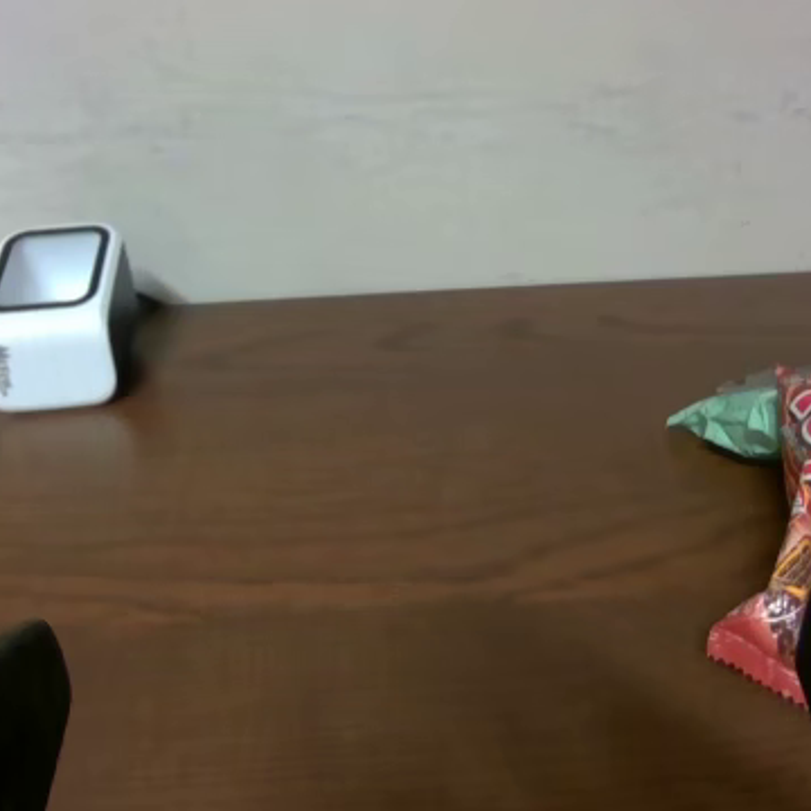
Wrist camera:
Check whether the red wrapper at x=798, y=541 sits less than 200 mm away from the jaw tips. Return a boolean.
false
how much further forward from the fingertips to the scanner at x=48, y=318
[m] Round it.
0.34 m
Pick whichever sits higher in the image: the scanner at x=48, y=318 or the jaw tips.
the scanner at x=48, y=318
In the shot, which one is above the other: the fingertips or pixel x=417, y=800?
the fingertips
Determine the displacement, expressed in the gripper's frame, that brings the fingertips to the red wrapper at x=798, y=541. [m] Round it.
0.16 m to the right; 0.11 m down; 0.18 m forward
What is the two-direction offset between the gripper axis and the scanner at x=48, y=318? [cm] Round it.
22 cm to the left; 6 cm down
